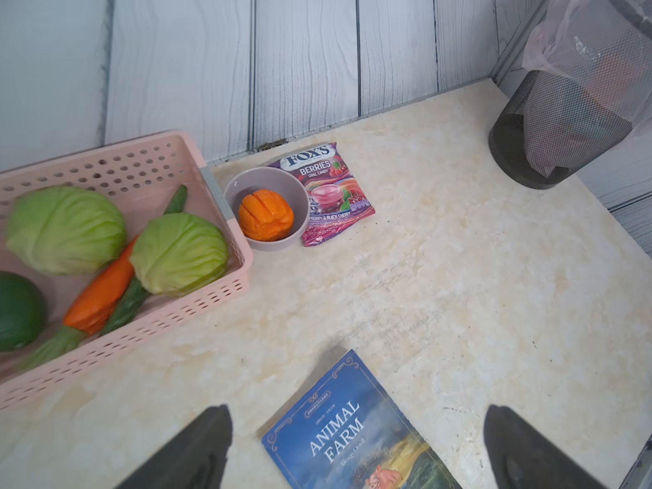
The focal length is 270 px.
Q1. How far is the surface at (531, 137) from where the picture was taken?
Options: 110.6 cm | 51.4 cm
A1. 51.4 cm

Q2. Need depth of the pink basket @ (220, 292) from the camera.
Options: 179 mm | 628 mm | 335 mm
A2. 335 mm

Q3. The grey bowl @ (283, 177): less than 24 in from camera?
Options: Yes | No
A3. Yes

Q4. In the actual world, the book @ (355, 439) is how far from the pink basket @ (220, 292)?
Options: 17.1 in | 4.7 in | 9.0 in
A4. 9.0 in

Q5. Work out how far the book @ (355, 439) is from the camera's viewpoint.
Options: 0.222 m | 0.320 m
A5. 0.320 m

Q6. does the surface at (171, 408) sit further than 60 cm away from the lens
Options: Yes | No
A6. No

